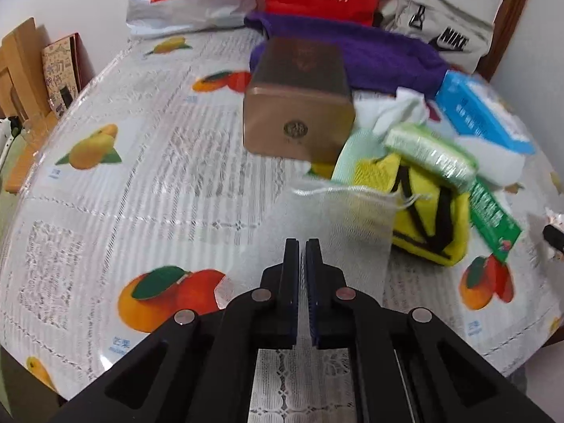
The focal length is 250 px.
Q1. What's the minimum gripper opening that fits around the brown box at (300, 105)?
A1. Just about 7.7 centimeters.

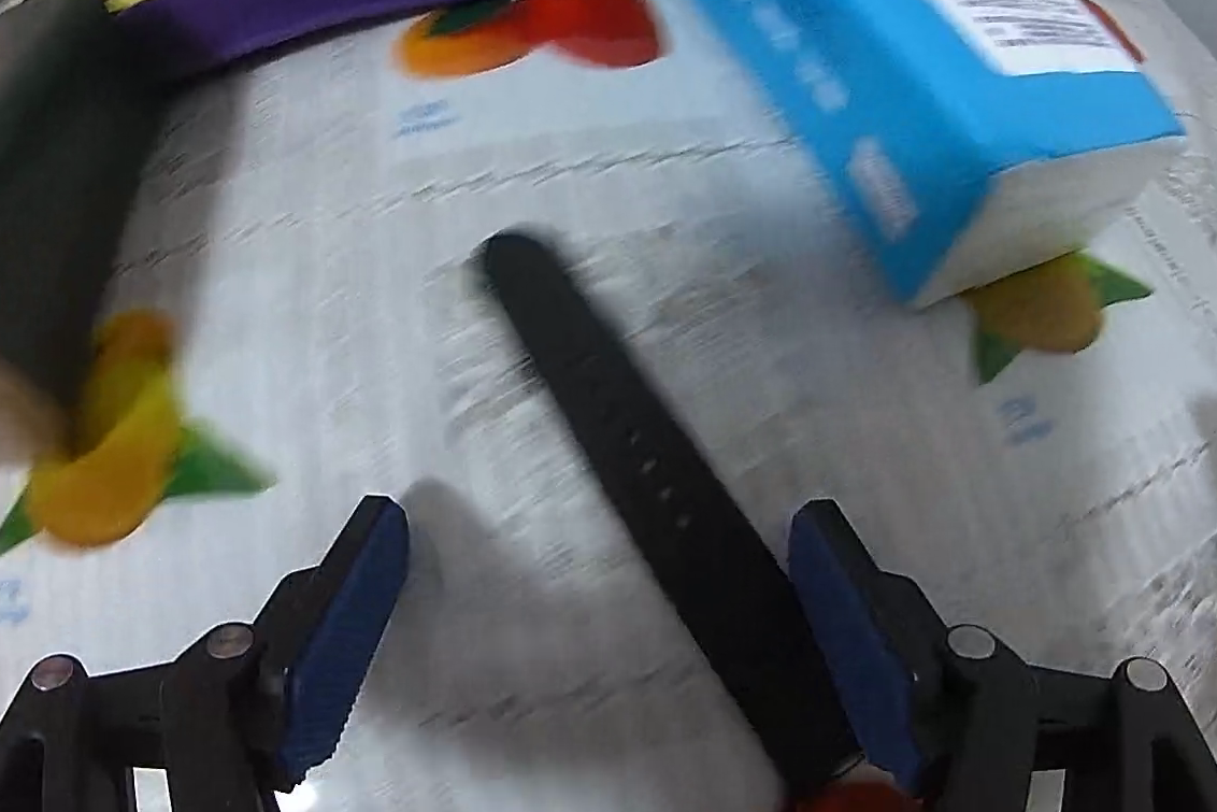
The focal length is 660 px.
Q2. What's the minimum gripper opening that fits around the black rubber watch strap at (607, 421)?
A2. Just about 2.0 centimeters.

